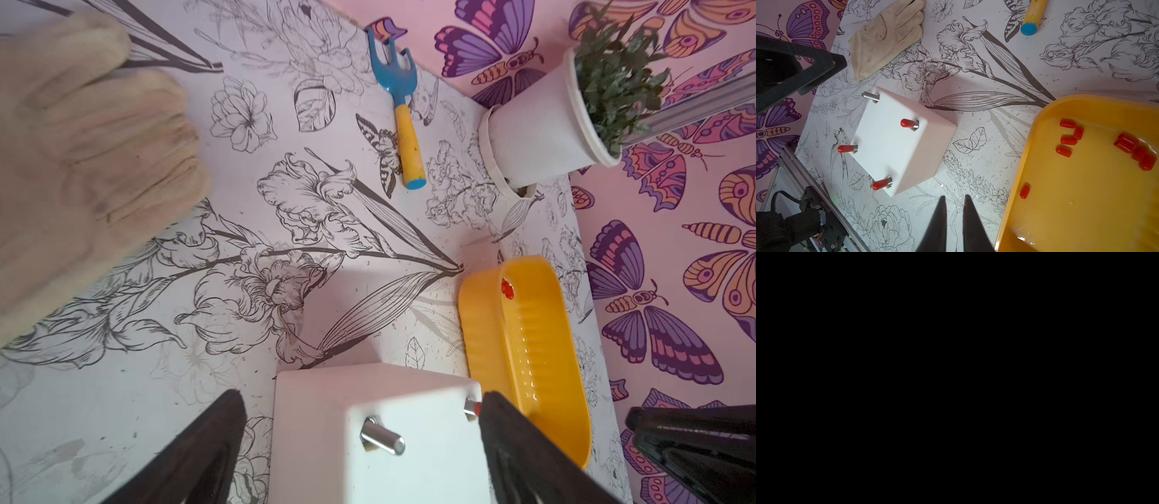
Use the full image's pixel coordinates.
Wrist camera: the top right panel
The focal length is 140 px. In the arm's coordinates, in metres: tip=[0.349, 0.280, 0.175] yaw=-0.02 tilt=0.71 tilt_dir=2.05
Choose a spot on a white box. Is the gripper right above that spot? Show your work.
White box: pixel (897, 148)
Spot straight below the gripper: (989, 168)
Offset right in the image ≈ -0.101 m
Offset up in the image ≈ 0.032 m
Image right, in the arm's axes = (cos(yaw), sin(yaw)) = (cos(-0.02), sin(-0.02)) = (1.000, -0.020)
Image up, in the arm's axes = (-sin(yaw), cos(yaw)) = (0.020, 1.000)
Move = offset right × image right + offset up × image up = -0.101 × (1.000, -0.020) + 0.032 × (0.020, 1.000) = (-0.100, 0.034) m
Goal = tip + move = (0.349, 0.280) + (-0.100, 0.034) = (0.249, 0.314) m
Distance to move = √((-0.100)² + 0.034²) = 0.106 m
Lined up (within 0.02 m)? 0.106 ≥ 0.02, so no
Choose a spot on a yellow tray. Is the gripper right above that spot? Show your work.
Yellow tray: pixel (1083, 218)
Spot straight below the gripper: (989, 168)
Offset right in the image ≈ 0.124 m
Offset up in the image ≈ -0.054 m
Image right, in the arm's axes = (cos(yaw), sin(yaw)) = (cos(-0.02), sin(-0.02)) = (1.000, -0.020)
Image up, in the arm's axes = (-sin(yaw), cos(yaw)) = (0.020, 1.000)
Move = offset right × image right + offset up × image up = 0.124 × (1.000, -0.020) + (-0.054) × (0.020, 1.000) = (0.123, -0.056) m
Goal = tip + move = (0.349, 0.280) + (0.123, -0.056) = (0.472, 0.224) m
Distance to move = √(0.123² + (-0.056)²) = 0.135 m
Lined up (within 0.02 m)? 0.135 ≥ 0.02, so no
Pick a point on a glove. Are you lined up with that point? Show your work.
Glove: pixel (886, 34)
Spot straight below the gripper: (989, 168)
Offset right in the image ≈ -0.246 m
Offset up in the image ≈ 0.294 m
Image right, in the arm's axes = (cos(yaw), sin(yaw)) = (cos(-0.02), sin(-0.02)) = (1.000, -0.020)
Image up, in the arm's axes = (-sin(yaw), cos(yaw)) = (0.020, 1.000)
Move = offset right × image right + offset up × image up = -0.246 × (1.000, -0.020) + 0.294 × (0.020, 1.000) = (-0.240, 0.299) m
Goal = tip + move = (0.349, 0.280) + (-0.240, 0.299) = (0.109, 0.579) m
Distance to move = √((-0.240)² + 0.299²) = 0.383 m
Lined up (within 0.02 m)? 0.383 ≥ 0.02, so no
